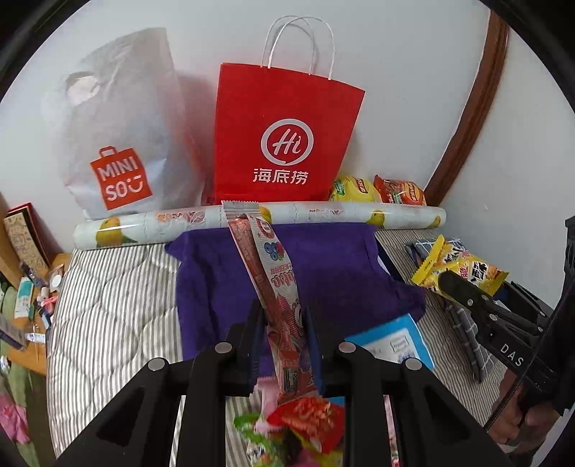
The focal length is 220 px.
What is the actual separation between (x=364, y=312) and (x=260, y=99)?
13.65 inches

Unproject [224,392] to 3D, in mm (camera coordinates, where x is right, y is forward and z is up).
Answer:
(-21, 64, -50)

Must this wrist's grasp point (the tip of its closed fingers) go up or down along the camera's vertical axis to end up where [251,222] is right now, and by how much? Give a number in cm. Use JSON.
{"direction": "up", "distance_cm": 4.8}

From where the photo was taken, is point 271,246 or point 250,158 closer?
point 271,246

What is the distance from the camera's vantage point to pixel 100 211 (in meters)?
0.265

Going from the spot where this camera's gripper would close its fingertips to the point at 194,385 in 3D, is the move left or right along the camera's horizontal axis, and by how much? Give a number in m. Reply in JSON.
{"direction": "left", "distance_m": 0.028}

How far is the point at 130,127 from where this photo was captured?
0.649ft

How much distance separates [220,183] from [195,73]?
0.216 m

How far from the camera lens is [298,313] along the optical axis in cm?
11.2

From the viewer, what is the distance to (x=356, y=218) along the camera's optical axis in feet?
1.334

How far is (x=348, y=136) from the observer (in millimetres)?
332

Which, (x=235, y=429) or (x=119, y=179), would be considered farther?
(x=119, y=179)

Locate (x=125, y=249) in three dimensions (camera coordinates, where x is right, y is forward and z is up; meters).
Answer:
(-0.269, 0.306, 0.000)

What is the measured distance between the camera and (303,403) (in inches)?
6.82

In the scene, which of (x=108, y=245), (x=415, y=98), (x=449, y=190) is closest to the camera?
(x=108, y=245)

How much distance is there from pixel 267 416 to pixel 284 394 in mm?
101

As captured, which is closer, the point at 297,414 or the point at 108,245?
the point at 297,414

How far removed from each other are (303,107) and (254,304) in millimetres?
294

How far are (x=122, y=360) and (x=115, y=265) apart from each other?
0.159 m

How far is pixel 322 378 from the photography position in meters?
0.067

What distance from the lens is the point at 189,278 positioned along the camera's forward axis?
0.845 ft

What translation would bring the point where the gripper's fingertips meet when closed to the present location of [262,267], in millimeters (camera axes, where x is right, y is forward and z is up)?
(-10, -24, 26)

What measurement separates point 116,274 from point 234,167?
25.7 centimetres

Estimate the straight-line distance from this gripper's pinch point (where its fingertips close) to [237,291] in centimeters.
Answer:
18.1

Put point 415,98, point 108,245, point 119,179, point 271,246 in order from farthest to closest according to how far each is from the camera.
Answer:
point 415,98 > point 108,245 > point 119,179 > point 271,246

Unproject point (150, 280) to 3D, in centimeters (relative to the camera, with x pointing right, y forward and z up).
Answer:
(-19.8, 28.4, -4.6)

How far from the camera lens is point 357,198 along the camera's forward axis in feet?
1.539
